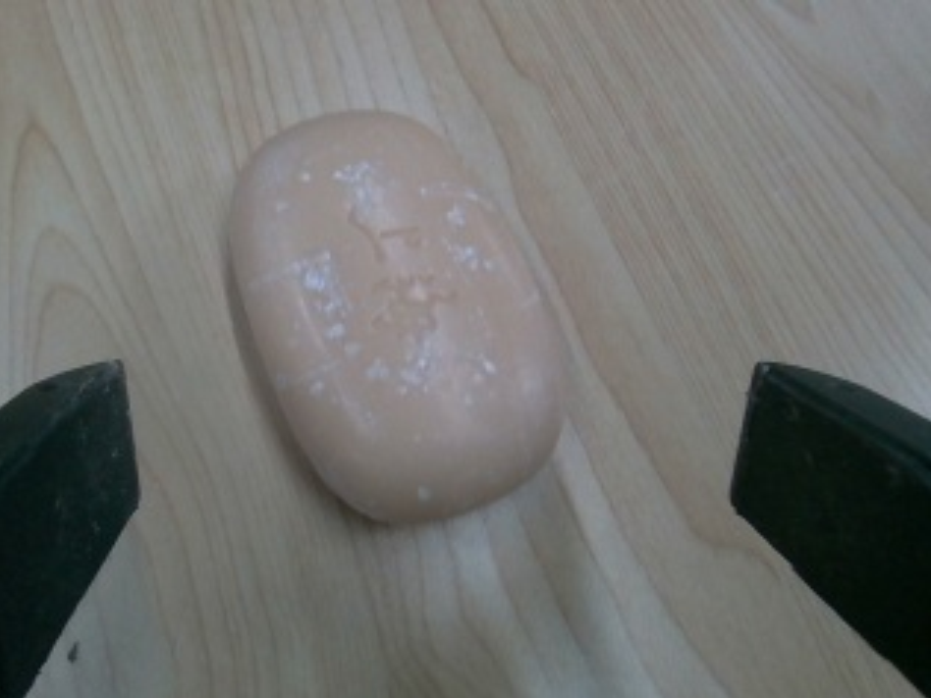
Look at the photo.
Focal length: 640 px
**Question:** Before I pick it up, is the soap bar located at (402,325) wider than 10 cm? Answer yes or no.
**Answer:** no

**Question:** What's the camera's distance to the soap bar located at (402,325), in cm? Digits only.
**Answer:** 11.9

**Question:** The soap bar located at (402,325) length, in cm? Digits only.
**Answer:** 8.7

